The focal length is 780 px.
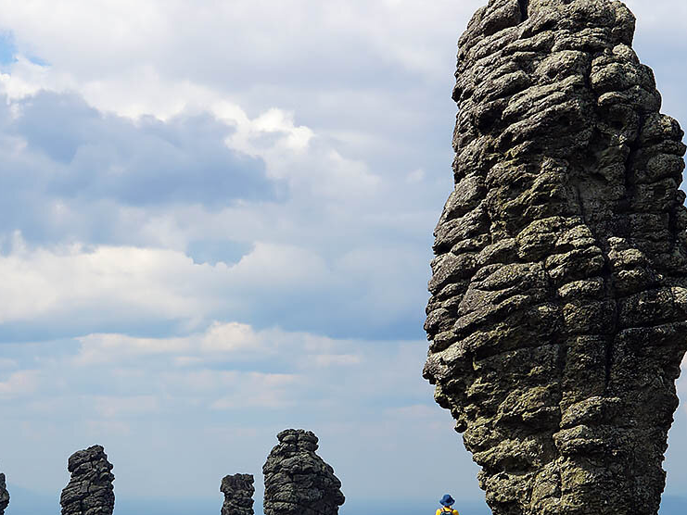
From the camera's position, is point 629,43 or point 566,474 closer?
point 566,474

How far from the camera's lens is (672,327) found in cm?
6563

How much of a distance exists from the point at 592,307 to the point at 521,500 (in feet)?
55.8

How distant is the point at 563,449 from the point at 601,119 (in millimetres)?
28369

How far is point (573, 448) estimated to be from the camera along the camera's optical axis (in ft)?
206

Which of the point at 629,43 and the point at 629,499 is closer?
the point at 629,499

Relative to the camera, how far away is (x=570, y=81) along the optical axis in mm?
68868

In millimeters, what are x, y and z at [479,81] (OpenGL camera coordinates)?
(12583, 16422, -74570)

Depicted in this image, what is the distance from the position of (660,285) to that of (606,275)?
4.63 metres

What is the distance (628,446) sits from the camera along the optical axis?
63.7 metres

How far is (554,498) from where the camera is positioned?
63.2 meters

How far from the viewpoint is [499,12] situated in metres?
76.8

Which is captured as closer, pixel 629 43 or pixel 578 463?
pixel 578 463

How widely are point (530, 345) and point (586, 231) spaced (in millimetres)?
10611

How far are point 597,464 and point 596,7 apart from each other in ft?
133

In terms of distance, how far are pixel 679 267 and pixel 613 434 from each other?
52.2 feet

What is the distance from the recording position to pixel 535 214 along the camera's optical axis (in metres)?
68.3

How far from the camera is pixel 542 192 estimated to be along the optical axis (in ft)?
223

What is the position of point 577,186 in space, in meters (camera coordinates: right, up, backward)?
(20.16, 6.10, -69.80)

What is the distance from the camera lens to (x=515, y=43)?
73892 millimetres

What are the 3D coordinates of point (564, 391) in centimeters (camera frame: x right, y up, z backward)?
(1793, -1100, -6491)
